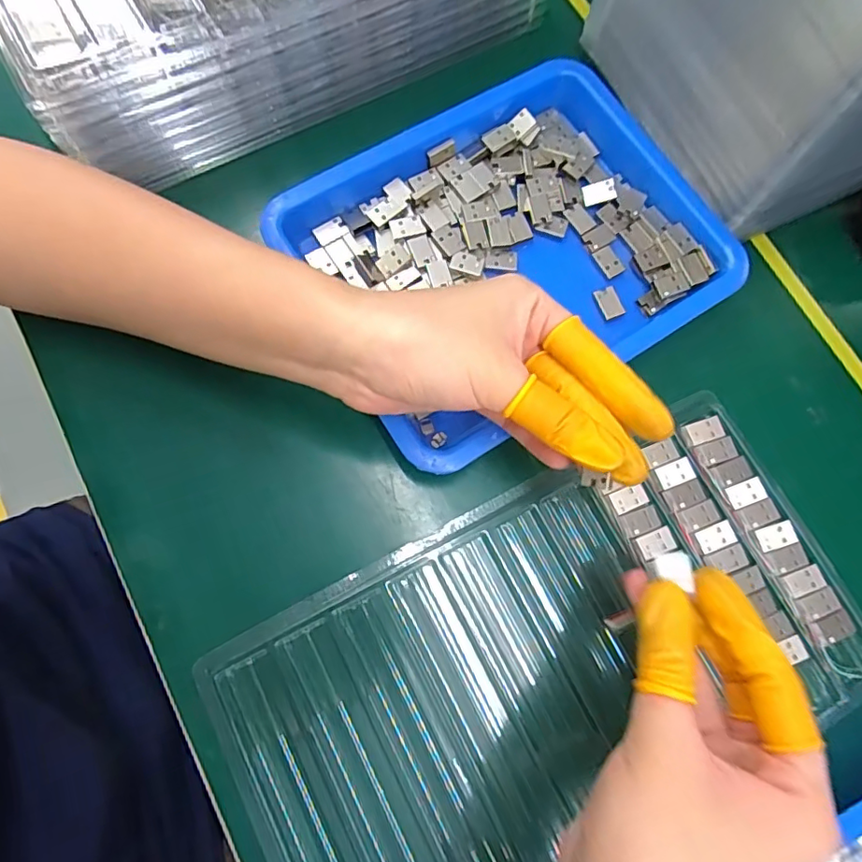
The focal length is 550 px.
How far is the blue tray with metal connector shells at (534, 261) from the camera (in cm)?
29.8
